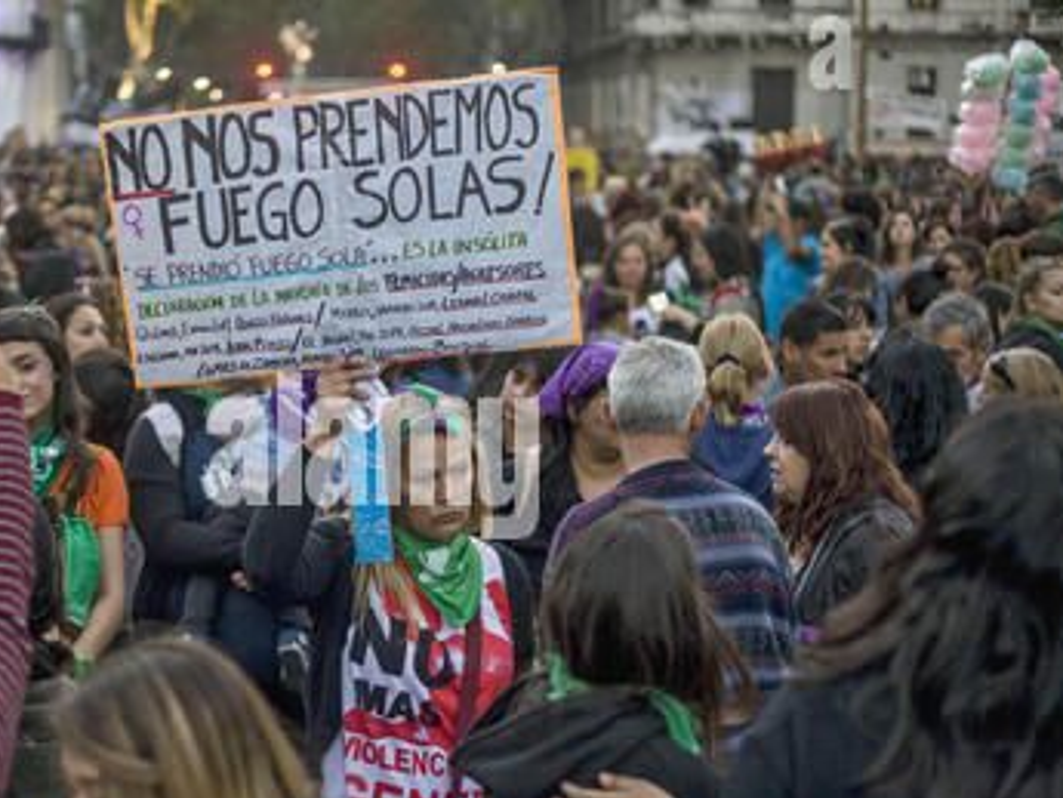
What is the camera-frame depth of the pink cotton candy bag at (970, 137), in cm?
1409.4
